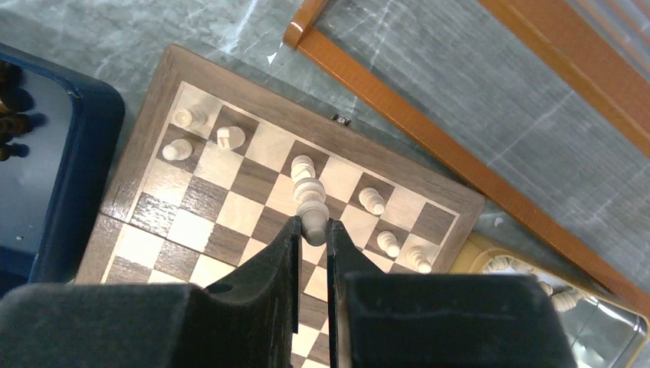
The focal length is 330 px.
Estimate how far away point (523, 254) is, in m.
0.316
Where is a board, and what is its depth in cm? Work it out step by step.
Location: (206, 208)
Opposite edges: (113, 180), (473, 191)
Span in pixels = sqrt((473 - 113)^2 + (191 - 180)^2) = 360 px
True span: about 29.5 cm
Depth = focal length * true span / span in pixels = 330 * 29.5 / 360 = 27.0 cm
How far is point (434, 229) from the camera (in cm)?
29.1
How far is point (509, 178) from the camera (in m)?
0.315
